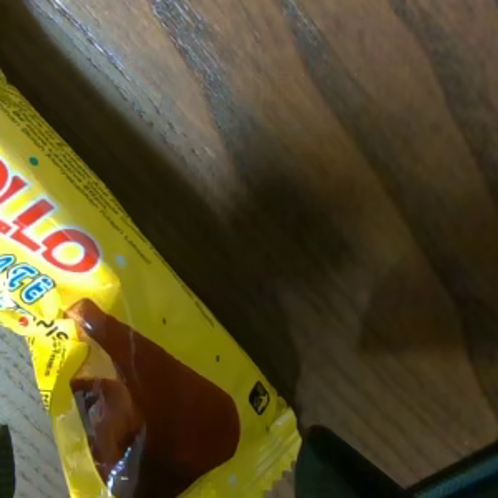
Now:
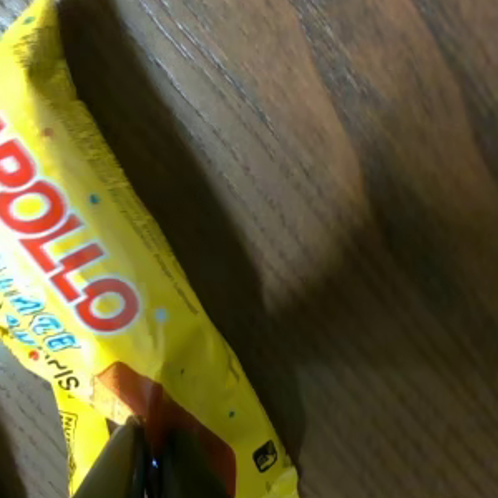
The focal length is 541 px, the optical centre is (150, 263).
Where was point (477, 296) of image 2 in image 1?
[328, 219]
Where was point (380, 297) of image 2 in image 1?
[241, 227]
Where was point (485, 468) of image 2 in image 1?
[360, 389]
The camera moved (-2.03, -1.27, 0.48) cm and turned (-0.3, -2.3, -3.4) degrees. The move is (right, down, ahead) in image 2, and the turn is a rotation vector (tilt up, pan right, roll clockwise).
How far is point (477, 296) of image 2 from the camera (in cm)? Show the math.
Same point in image 1: (328, 219)
Lens distortion: small
Without the rotation = (328, 219) rotated by (0.3, 2.3, 3.4) degrees = (355, 227)
Parallax in x = 355 - 477 = -122 px
Pixels from centre = 355 - 150 = 205 px
Depth = (focal length × move right - pixels from centre × move ahead) / parallax = (541 × (-2.03) - 205 × 0.48) / (-122) = (-1098.23 - 98.4) / (-122) = -1196.63 / (-122) = 9.8 cm
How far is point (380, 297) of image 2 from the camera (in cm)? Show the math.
Same point in image 1: (241, 227)
Lens distortion: small
Without the rotation = (241, 227) rotated by (0.3, 2.3, 3.4) degrees = (266, 230)
Parallax in x = 266 - 380 = -114 px
Pixels from centre = 266 - 150 = 116 px
Depth = (focal length × move right - pixels from centre × move ahead) / parallax = (541 × (-2.03) - 116 × 0.48) / (-114) = (-1098.23 - 55.68) / (-114) = -1153.91 / (-114) = 10.1 cm
